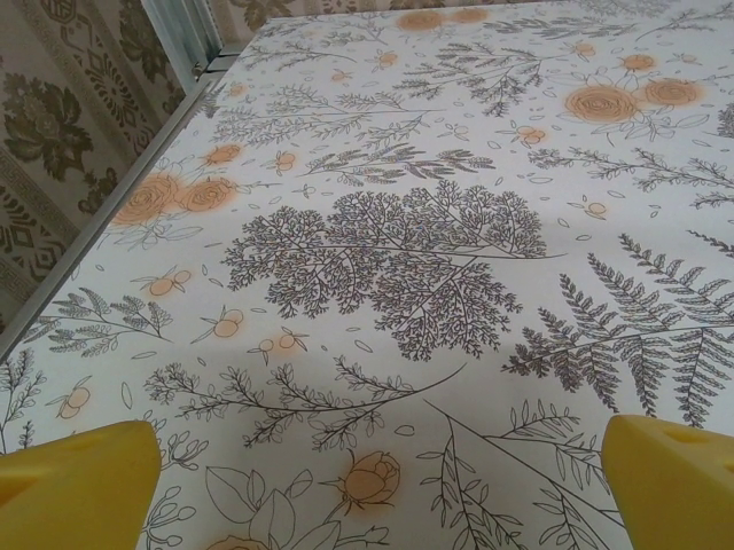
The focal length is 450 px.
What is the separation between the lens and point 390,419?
164 mm

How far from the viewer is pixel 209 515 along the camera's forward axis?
15.1 centimetres

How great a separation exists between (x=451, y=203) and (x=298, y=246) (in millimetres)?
81

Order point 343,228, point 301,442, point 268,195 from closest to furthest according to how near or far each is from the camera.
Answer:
1. point 301,442
2. point 343,228
3. point 268,195

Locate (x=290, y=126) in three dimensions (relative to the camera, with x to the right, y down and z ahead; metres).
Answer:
(-0.054, -0.100, 0.298)

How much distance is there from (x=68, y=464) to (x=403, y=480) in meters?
0.106

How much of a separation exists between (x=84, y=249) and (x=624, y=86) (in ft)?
1.133

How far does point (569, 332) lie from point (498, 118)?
0.503 feet

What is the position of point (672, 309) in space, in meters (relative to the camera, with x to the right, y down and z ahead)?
(0.120, 0.014, 0.176)

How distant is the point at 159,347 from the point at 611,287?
0.648 feet

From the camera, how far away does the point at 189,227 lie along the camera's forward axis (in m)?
0.247

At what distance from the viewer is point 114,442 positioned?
8.1 cm

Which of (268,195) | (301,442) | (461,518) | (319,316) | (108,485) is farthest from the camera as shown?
(268,195)

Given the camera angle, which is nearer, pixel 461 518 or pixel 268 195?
pixel 461 518

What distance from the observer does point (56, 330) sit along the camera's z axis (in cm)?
21.3

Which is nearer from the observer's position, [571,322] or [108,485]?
[108,485]

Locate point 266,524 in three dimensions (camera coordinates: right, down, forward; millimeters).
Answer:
(-35, 82, 147)

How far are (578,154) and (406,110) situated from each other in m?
0.111

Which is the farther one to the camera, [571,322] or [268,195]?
[268,195]

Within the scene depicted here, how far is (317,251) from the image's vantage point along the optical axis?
0.222 metres

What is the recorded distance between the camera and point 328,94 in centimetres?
31.7

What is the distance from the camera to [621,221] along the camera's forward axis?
0.208 meters

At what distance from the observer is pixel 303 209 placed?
0.243 m
